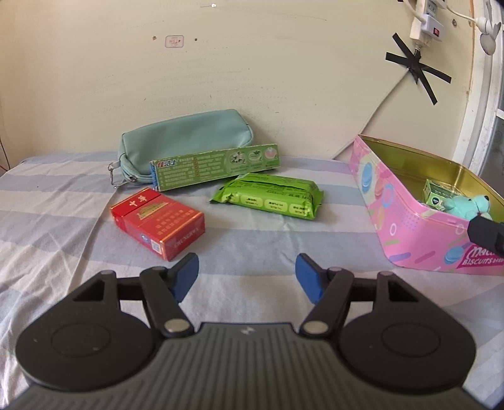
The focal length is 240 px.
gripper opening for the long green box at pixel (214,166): 4 centimeters
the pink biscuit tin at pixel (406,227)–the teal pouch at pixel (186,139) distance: 32 centimeters
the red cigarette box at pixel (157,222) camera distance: 20 centimeters
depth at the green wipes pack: 26 centimeters
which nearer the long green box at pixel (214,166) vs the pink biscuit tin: The pink biscuit tin
